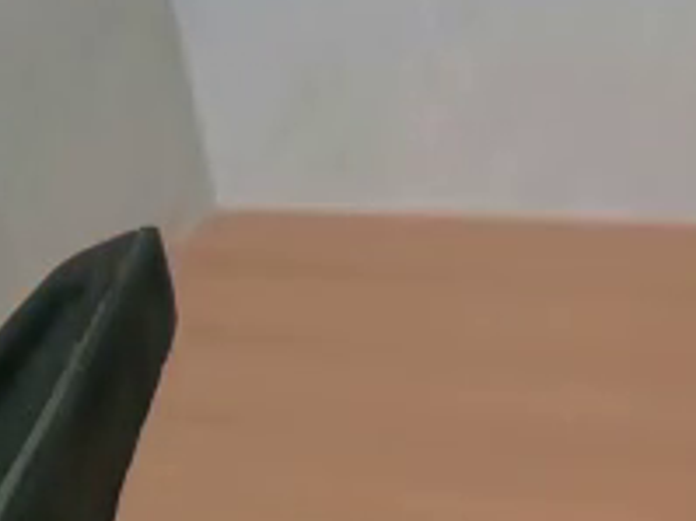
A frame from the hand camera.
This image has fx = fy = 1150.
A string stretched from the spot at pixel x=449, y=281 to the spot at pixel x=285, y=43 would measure twenty-seven centimetres.
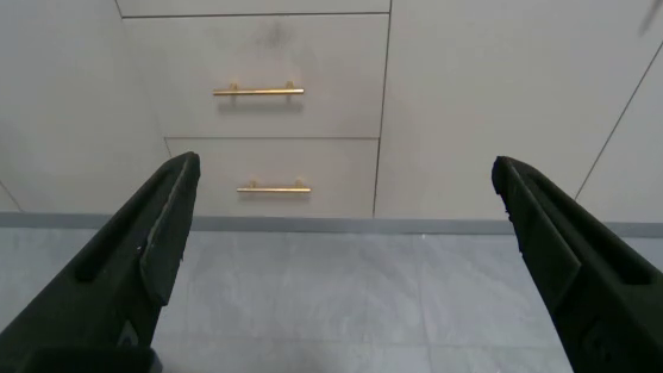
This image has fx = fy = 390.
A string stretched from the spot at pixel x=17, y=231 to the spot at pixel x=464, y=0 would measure one hundred nineteen centimetres.
